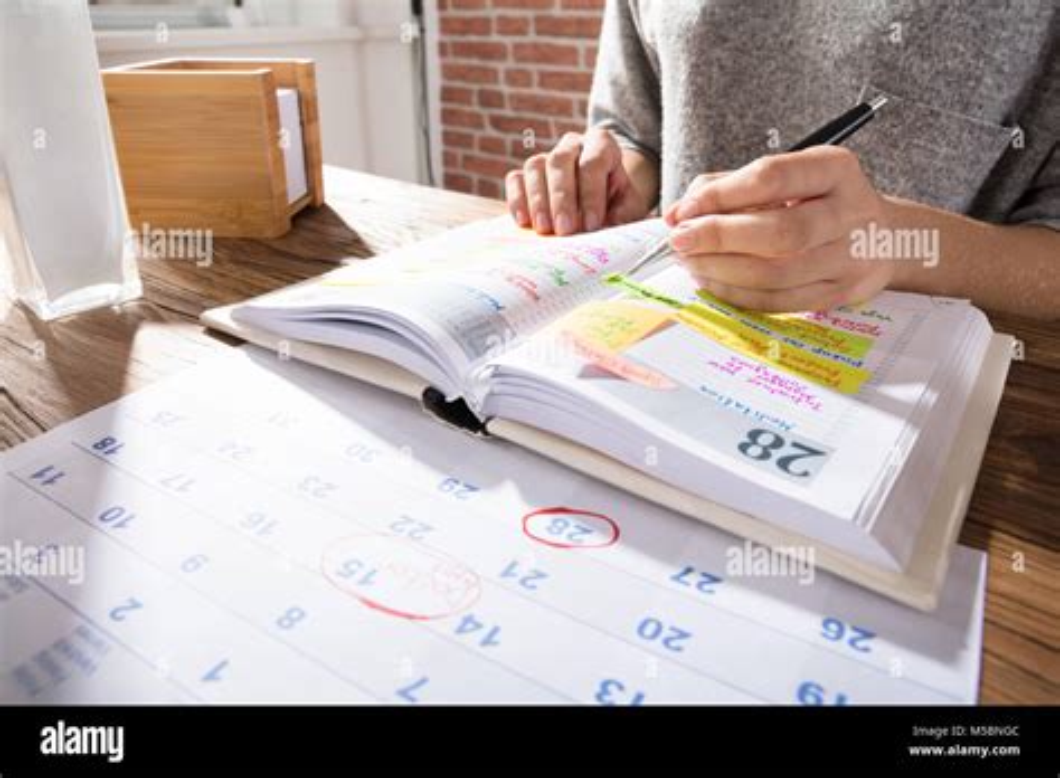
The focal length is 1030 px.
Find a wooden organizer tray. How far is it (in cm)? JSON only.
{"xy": [211, 144], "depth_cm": 61.4}
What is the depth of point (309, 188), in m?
0.710
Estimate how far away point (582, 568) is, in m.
0.326
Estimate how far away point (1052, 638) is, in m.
0.305
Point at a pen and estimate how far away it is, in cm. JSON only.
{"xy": [808, 141], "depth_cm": 49.0}
